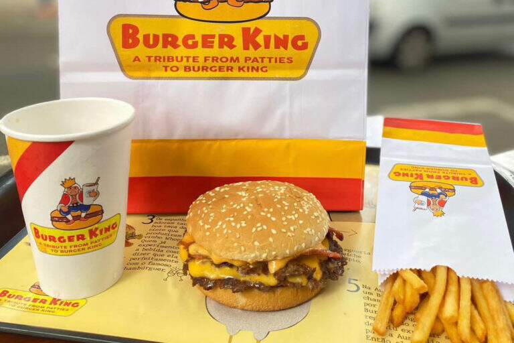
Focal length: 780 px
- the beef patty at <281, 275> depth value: 526 millimetres
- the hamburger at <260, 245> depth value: 524 millimetres
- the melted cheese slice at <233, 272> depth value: 531 millimetres
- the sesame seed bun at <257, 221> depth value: 538 millimetres
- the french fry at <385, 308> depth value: 517 millimetres
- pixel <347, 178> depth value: 639 millimetres
